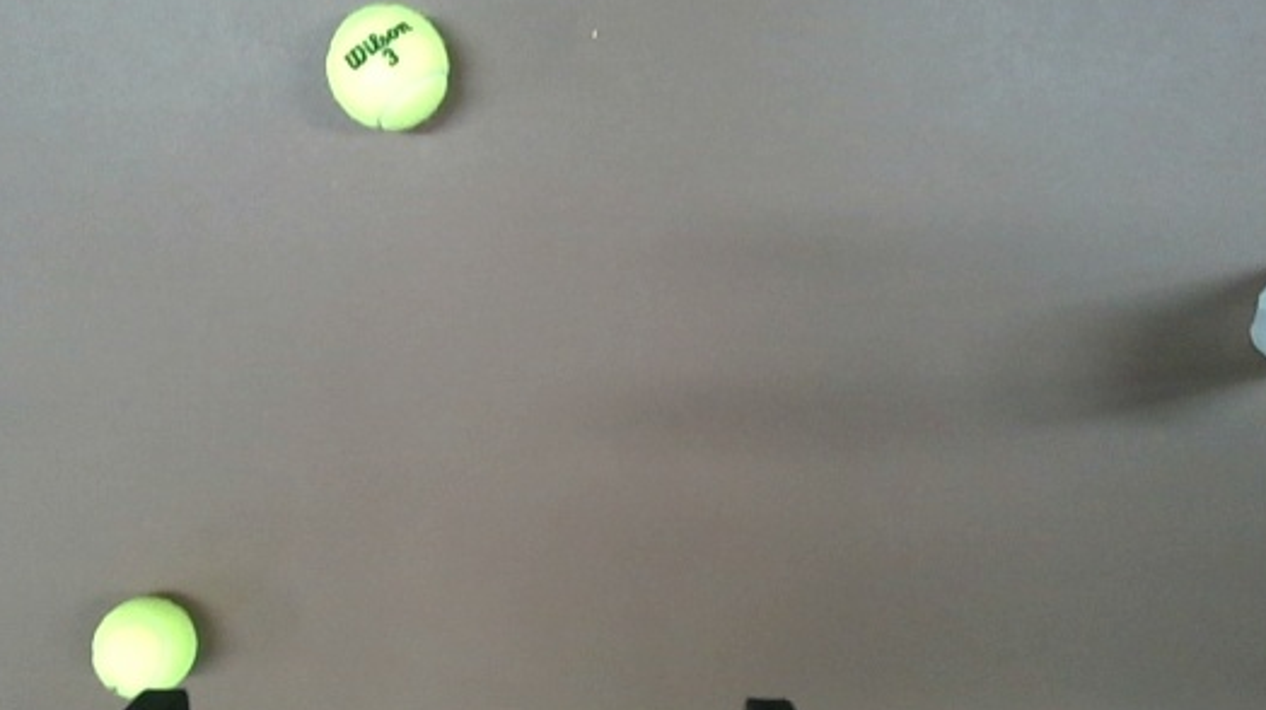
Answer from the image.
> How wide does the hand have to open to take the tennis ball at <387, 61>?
6.7 centimeters, roughly.
